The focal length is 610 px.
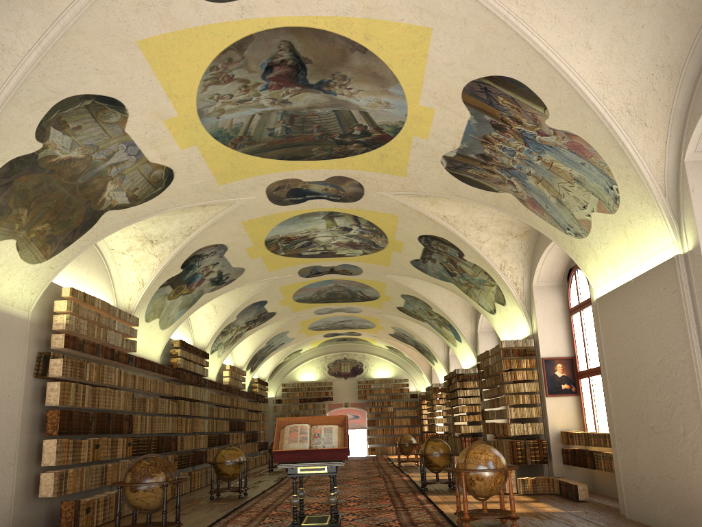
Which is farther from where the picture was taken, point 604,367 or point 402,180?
point 402,180

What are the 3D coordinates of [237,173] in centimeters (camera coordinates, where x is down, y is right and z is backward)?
(-227, -251, -1347)

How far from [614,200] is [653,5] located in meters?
3.12

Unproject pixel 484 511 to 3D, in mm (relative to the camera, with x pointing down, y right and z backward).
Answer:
(4067, 2301, -10490)

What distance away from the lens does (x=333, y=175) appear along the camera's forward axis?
14.2 meters

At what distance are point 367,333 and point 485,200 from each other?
24.7 meters

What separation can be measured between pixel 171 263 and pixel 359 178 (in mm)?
5791

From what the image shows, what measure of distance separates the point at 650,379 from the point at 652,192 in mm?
3025

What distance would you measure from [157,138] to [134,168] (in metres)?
0.94

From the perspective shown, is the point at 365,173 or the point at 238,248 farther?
the point at 238,248

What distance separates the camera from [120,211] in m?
12.7

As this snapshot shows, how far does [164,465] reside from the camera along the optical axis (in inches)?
419

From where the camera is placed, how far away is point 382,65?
976 cm

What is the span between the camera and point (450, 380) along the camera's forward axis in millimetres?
25446

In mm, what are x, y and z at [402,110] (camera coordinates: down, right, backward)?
(-2984, 934, -10969)

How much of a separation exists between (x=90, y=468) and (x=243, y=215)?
6.93 m

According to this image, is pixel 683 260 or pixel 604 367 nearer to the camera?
pixel 683 260

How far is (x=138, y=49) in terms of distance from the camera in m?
8.82

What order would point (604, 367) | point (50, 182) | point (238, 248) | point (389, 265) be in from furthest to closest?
point (389, 265)
point (238, 248)
point (604, 367)
point (50, 182)

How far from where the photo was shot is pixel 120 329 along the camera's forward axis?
1502 centimetres

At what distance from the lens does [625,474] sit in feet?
35.5

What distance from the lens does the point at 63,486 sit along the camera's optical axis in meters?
11.9

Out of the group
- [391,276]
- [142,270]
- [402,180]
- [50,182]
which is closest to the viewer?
[50,182]
